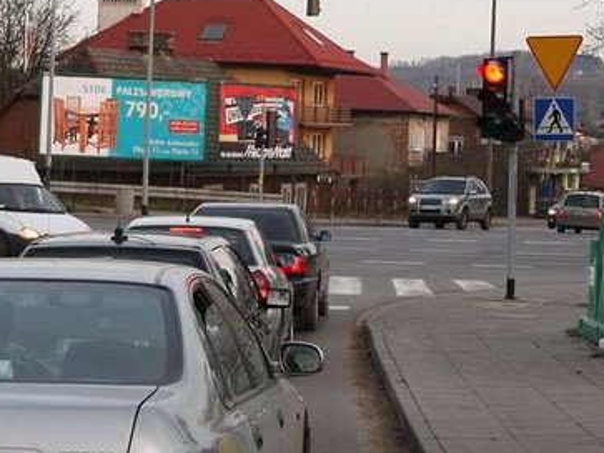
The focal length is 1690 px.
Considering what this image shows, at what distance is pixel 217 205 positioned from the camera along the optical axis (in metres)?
21.3

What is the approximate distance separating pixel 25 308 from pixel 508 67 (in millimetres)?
19620

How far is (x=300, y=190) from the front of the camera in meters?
72.0

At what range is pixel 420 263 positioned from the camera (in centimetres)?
3710

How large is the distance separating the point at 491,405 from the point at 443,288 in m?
17.5

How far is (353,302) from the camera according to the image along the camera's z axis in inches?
1048

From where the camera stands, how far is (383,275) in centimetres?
3307

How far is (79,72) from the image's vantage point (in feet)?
249

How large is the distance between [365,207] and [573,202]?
47.3ft

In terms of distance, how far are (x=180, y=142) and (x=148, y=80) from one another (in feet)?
60.1

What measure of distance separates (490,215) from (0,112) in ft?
90.4

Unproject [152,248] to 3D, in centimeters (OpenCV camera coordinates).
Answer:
(-89, 13, 996)

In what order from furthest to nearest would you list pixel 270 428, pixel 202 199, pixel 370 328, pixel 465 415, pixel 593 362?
pixel 202 199 → pixel 370 328 → pixel 593 362 → pixel 465 415 → pixel 270 428

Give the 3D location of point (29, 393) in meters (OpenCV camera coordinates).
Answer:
(-0.79, 0.48, 4.86)

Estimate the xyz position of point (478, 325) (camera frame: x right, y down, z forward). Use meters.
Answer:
(2.13, 1.20, 20.66)

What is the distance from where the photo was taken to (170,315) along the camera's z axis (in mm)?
5553

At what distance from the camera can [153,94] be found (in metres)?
72.3

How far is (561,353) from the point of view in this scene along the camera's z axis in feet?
55.8

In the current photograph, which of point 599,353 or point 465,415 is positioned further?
point 599,353

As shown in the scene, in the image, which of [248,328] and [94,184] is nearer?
[248,328]

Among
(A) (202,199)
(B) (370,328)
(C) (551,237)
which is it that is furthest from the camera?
(A) (202,199)

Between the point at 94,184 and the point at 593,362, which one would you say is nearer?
the point at 593,362

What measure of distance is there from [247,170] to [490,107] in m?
52.7
